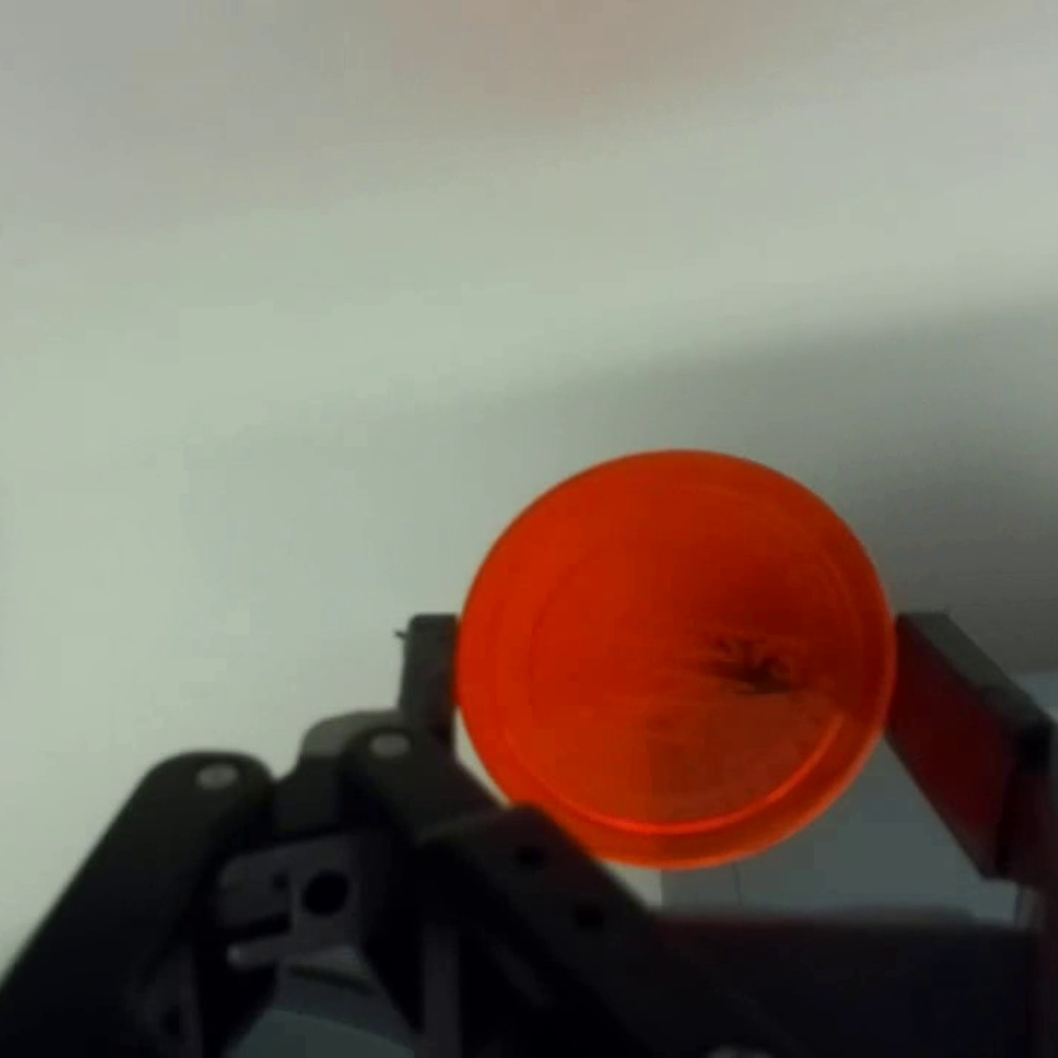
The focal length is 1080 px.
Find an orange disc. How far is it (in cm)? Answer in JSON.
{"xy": [673, 651], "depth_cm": 16.1}
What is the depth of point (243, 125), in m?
0.270
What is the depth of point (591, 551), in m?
0.161
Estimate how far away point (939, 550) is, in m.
0.313
